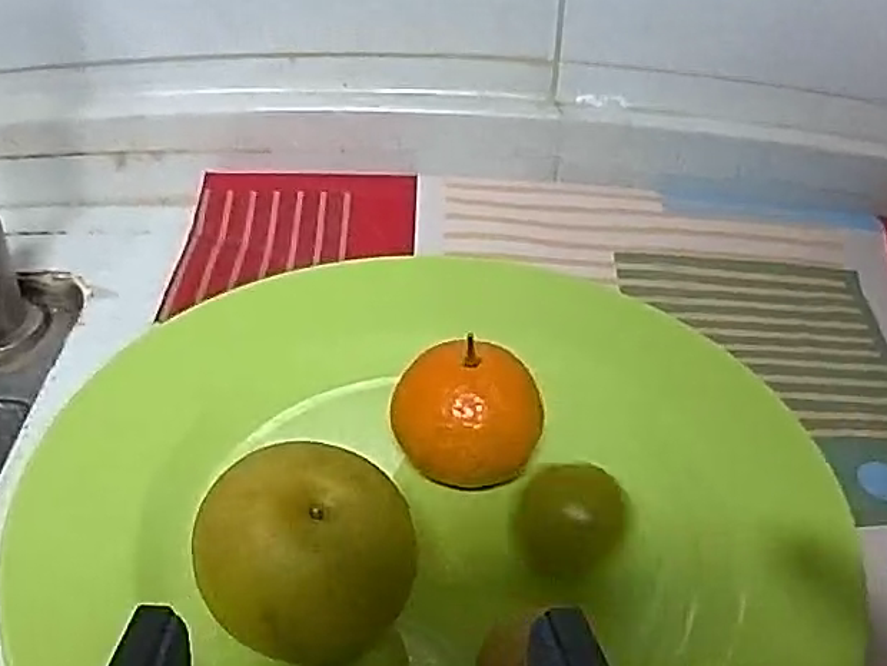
Operator: If the orange seen at (467, 404) stays put, which way does the small brownish-green fruit seen at (299, 533) go to reach it, right or left?
Robot: right
Operator: Looking at this image, is the small brownish-green fruit seen at (299, 533) narrow enough for a gripper whose fingers open to 11 centimeters?
Robot: Yes.
Operator: Looking at the gripper camera image, is the orange seen at (467, 404) wider than 6.2 centimeters?
Robot: No.
Operator: Which way does the small brownish-green fruit seen at (299, 533) have to go in the picture to reach the orange seen at (467, 404)? Up or down?
Robot: up
